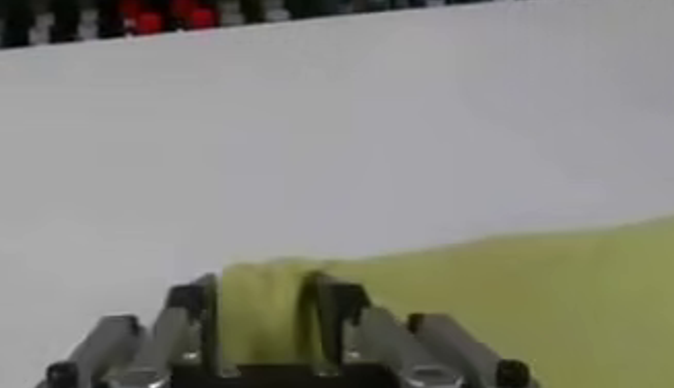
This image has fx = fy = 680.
cloth visible? Reply YES or NO.
YES.
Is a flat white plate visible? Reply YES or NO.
NO.
Given 4 inches, is the point at 273,337 nearer the camera than that? Reply YES or NO.
NO.
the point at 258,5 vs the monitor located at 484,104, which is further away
Monitor not found.
